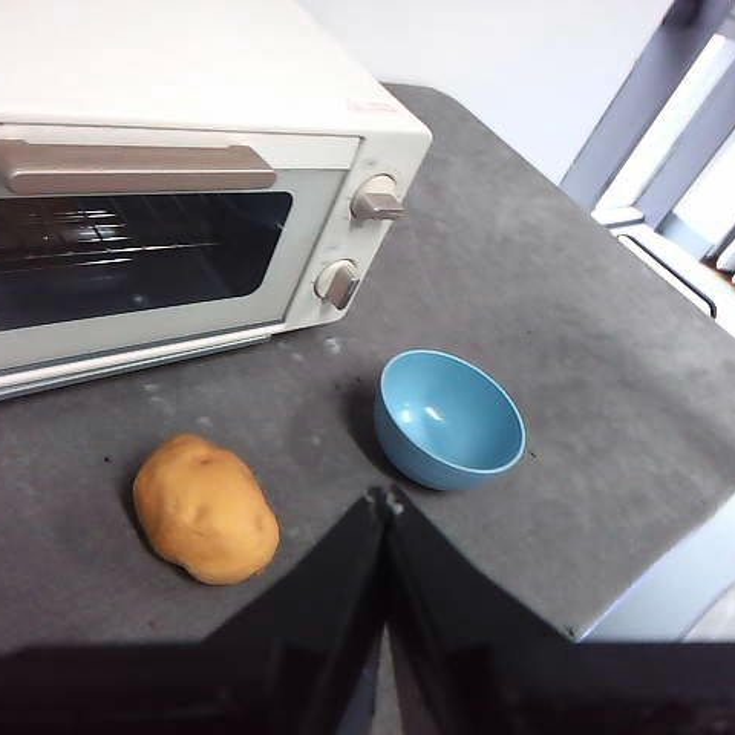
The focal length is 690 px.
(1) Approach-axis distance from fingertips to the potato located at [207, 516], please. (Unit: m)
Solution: 0.215 m
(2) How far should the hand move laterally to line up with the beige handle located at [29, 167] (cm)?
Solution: left: 14.8 cm
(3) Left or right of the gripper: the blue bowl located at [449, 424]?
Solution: right
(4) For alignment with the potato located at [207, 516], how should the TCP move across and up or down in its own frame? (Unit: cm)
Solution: left: 9.5 cm, down: 13.3 cm
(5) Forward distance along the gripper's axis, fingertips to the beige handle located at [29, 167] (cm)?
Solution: 19.7 cm
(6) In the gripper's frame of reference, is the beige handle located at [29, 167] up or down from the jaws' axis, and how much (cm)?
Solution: up: 4.7 cm
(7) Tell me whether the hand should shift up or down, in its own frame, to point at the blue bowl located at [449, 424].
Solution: down
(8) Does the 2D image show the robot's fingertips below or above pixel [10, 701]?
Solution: above
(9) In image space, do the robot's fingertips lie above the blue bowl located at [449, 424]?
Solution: no
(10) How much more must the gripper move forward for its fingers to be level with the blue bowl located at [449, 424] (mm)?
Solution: 405 mm
